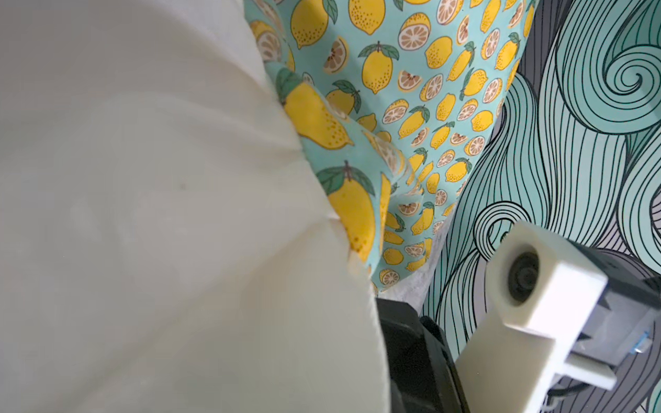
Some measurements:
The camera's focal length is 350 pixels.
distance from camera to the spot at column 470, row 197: 65 cm
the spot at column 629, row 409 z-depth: 48 cm
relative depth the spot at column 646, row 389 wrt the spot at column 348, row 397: 39 cm
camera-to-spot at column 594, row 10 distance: 53 cm
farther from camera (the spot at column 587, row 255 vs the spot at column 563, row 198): the spot at column 563, row 198
